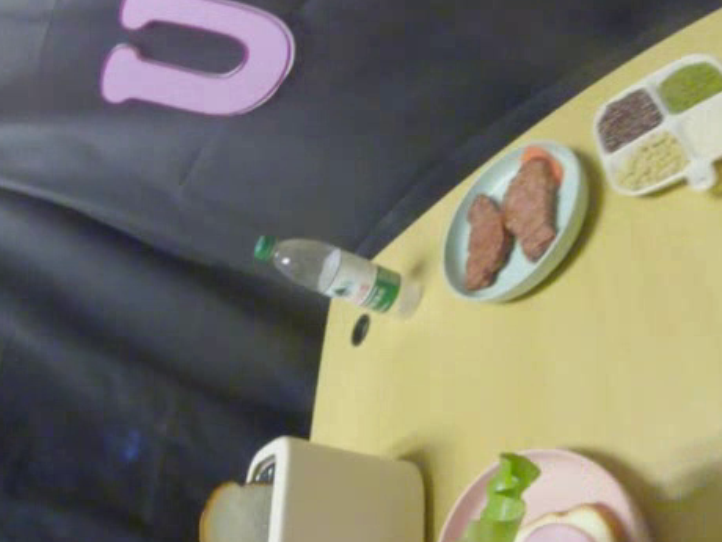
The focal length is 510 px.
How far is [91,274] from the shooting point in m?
0.976

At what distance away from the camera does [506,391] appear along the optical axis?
43.8 cm

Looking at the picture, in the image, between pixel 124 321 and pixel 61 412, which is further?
pixel 124 321

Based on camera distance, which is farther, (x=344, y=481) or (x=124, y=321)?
(x=124, y=321)

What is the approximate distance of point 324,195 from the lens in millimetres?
900

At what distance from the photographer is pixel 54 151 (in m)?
0.857

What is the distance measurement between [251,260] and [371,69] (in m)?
0.542

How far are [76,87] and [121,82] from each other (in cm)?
9.8

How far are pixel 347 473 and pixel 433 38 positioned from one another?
1.972ft

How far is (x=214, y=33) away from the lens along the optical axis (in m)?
0.646

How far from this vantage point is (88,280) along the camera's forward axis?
0.968 meters

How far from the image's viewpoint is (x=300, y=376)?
104.0 cm

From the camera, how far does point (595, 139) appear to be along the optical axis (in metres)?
0.472

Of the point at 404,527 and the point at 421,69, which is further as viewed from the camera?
the point at 421,69

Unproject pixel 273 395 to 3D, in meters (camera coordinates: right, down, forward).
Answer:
(-0.181, 0.278, 1.003)

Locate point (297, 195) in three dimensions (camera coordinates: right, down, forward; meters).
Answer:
(-0.114, -0.157, 0.908)

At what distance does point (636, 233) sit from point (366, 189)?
54.4cm
